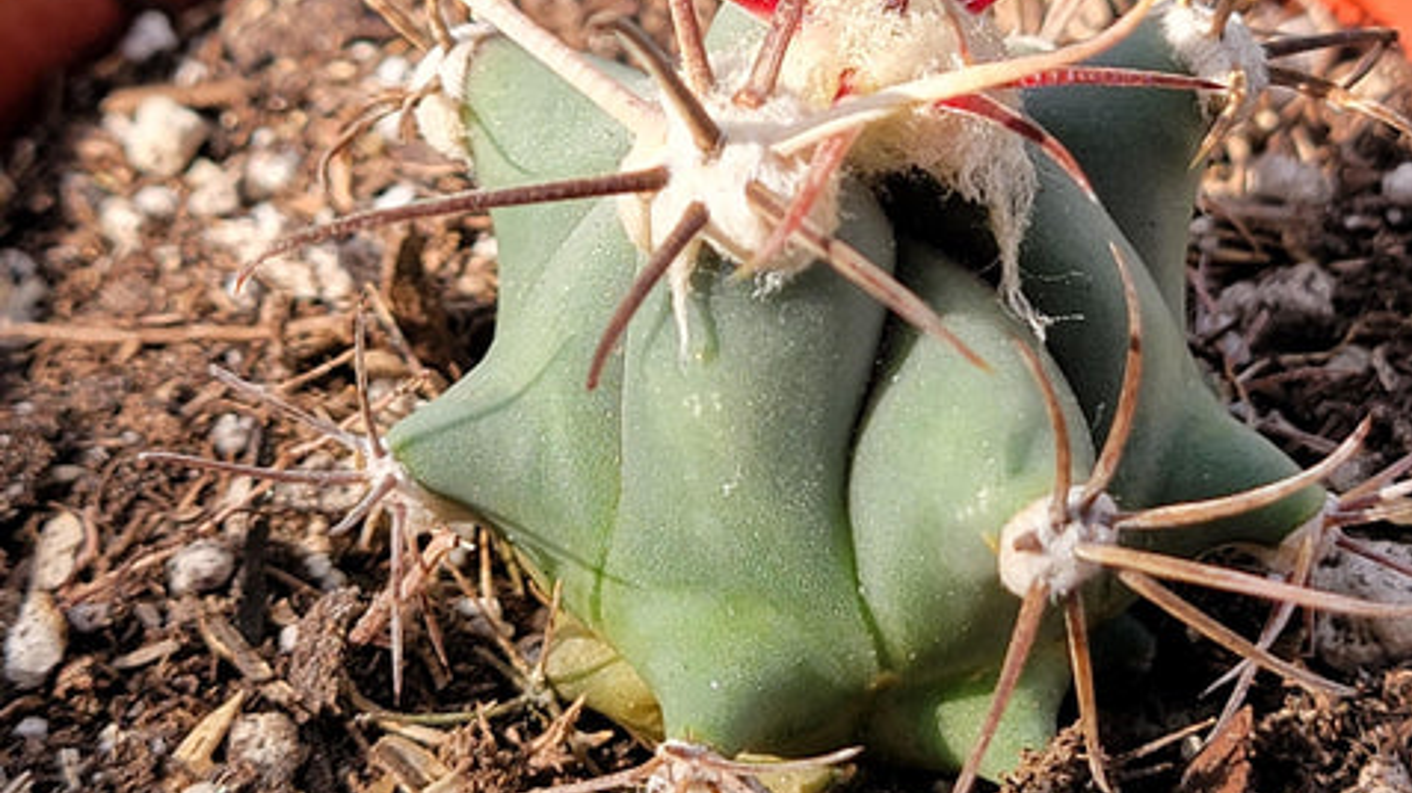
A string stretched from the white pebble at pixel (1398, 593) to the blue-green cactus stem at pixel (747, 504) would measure 0.043 m.
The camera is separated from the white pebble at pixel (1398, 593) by 0.171 m.
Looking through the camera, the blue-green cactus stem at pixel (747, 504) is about 0.148 m away.
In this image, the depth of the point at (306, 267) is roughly 0.200 m.
